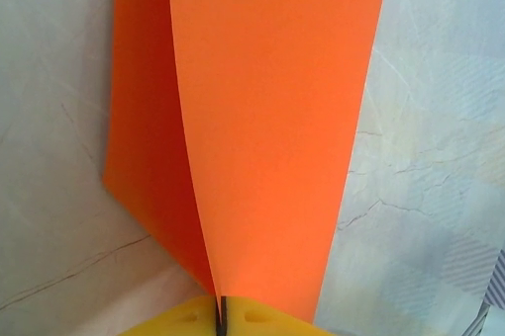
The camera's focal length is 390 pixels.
Q: How far is the curved orange sheet located at (276,9) from where the fingertips are in metres?
A: around 0.081 metres
